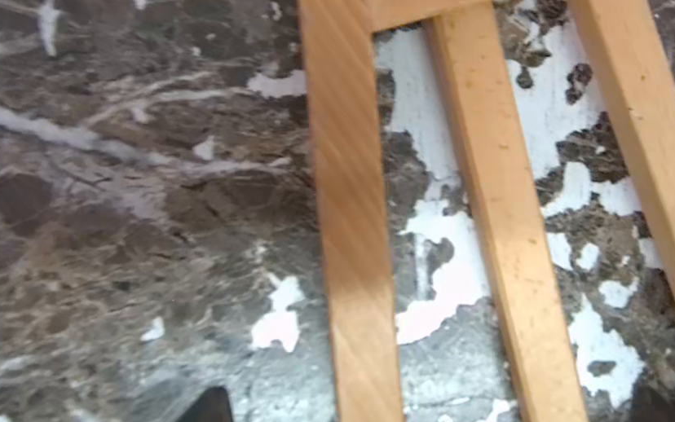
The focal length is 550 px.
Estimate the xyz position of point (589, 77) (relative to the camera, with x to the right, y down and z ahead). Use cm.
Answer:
(9.0, -4.4, 17.9)

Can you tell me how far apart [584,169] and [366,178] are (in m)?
0.087

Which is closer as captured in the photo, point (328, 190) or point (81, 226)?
point (328, 190)

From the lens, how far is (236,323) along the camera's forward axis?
18.5cm

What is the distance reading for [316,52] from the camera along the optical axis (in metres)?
0.143

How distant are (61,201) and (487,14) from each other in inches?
5.34

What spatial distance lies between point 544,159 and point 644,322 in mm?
69

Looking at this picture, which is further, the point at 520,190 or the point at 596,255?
the point at 596,255

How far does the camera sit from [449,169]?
0.182 m

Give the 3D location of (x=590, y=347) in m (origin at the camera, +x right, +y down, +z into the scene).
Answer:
(0.091, 0.045, 0.195)

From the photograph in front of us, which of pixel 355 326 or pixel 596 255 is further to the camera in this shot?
pixel 596 255

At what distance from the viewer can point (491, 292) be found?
187mm

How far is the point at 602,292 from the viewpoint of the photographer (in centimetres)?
19.3

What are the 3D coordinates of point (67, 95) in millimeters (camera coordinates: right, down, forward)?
(-77, -33, 171)

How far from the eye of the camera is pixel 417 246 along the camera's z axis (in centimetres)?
18.5

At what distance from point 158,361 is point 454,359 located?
0.092 meters

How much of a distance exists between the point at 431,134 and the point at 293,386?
0.086 m

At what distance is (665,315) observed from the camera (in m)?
0.196

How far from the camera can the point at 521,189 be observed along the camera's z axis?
0.169 m

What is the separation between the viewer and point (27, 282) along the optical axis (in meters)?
0.179

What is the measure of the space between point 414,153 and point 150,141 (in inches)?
3.18
